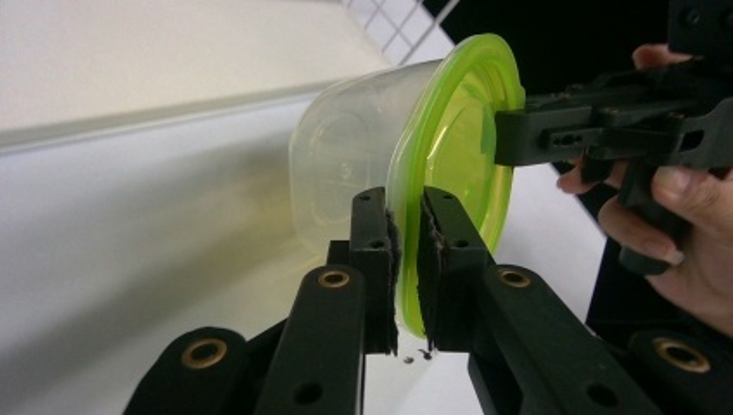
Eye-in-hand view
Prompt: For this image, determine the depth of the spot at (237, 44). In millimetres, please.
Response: Around 220 mm.

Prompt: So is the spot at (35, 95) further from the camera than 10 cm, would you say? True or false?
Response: True.

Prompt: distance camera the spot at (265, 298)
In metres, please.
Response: Around 0.167 m.

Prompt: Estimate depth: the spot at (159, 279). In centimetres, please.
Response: Around 14.6 cm.

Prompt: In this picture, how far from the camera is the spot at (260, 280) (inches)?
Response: Around 6.7 in.

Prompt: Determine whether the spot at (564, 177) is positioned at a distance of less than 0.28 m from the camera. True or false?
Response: True.

